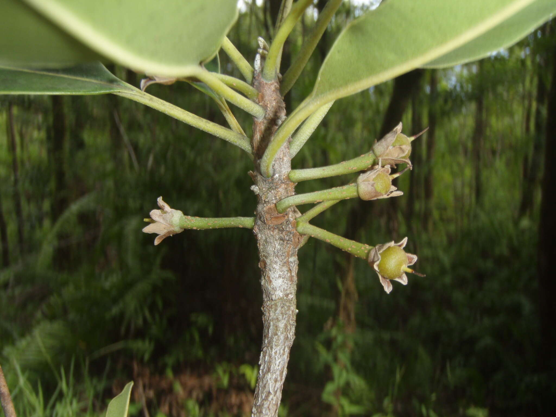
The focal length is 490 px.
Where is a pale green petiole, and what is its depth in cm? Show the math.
Location: (188, 118)
Edges: (116, 92), (252, 150)
Size in the image = √((252 - 116)² + (150 - 92)²) = 148 px
Real size ≈ 3.5 cm
Depth = focal length × real size / size in the image = 490 × 3.5 / 148 = 11.6 cm
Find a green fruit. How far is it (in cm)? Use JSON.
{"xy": [392, 262], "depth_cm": 11.6}
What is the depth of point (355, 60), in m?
0.093
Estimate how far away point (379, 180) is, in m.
0.116
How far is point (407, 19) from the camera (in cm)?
8.7
